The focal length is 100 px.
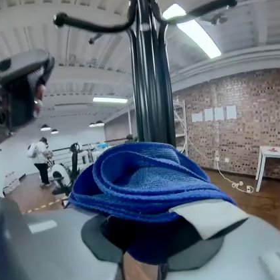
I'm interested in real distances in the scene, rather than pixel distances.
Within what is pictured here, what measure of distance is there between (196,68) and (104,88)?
2955 mm

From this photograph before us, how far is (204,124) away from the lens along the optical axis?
207.0 cm

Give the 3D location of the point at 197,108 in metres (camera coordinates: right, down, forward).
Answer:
(1.368, -0.803, 2.159)

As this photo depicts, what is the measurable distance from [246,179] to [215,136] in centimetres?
114.4

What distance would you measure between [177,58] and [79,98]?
3.655m

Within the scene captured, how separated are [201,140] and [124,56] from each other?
2.614m

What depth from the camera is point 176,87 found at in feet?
8.293

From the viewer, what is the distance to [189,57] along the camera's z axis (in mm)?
1737

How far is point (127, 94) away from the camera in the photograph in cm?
411.0

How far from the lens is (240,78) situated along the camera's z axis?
4.075ft

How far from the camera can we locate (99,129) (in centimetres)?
545.1

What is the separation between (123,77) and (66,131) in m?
4.124

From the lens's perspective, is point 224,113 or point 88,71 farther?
point 88,71

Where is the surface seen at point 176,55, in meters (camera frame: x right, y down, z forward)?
(0.627, -1.600, 1.520)

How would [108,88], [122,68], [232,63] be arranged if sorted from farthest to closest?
[108,88] > [122,68] > [232,63]

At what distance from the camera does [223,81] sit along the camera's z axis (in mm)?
1539

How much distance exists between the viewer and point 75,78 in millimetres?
1949

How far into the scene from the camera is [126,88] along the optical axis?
11.672 feet

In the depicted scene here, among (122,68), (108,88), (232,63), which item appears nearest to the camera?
(232,63)

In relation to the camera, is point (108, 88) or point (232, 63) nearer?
point (232, 63)

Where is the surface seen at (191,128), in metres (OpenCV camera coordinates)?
(1.320, -0.306, 2.360)

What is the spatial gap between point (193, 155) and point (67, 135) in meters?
5.683

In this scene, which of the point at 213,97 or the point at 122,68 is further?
the point at 122,68
